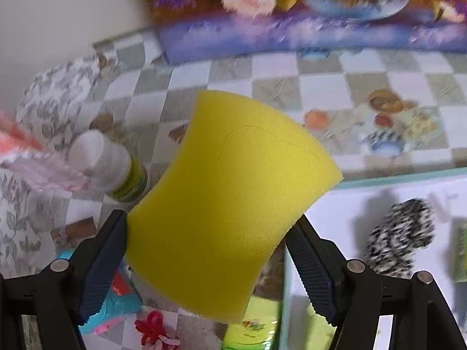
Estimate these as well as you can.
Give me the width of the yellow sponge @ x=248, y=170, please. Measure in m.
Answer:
0.058
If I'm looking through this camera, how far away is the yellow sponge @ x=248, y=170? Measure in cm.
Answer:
10.3
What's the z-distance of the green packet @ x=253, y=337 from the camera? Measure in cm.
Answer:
18.5
